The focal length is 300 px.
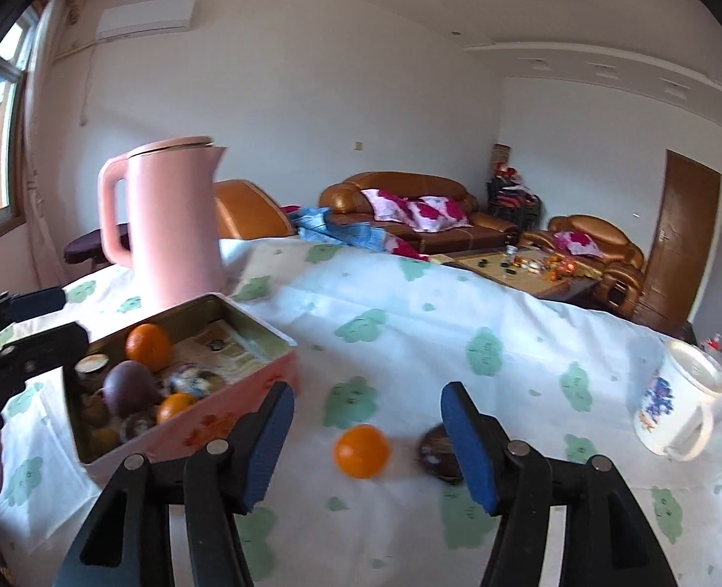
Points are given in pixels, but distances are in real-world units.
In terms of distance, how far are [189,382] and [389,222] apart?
2.206 meters

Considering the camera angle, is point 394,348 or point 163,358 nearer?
point 163,358

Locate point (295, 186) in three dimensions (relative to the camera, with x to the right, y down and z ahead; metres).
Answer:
(-0.591, -0.966, 2.573)

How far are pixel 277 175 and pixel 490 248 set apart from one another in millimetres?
2181

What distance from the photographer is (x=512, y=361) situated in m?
0.309

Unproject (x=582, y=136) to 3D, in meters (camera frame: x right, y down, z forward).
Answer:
(2.905, -2.138, 2.807)

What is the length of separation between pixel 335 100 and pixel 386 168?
0.938 meters

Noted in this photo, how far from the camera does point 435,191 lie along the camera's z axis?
3.138 meters

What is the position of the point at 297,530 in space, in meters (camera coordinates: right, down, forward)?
(-0.039, 0.142, 0.139)

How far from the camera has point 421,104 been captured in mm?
2954

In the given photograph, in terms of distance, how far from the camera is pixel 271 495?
160 millimetres

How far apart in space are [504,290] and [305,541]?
0.343 meters

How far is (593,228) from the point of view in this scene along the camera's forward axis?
2751 mm

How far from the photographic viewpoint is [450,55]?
2.855 metres

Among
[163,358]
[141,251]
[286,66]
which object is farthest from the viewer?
[286,66]

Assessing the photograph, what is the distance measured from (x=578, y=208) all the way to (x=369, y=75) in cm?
304.0

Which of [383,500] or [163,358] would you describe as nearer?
[383,500]

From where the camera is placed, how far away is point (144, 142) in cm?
165.1

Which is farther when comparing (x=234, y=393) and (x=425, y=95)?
(x=425, y=95)

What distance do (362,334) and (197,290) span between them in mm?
224

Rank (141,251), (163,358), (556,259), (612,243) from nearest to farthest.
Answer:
(163,358) → (141,251) → (556,259) → (612,243)

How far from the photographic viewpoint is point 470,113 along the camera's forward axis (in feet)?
11.164

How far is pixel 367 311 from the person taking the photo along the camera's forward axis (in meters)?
0.373
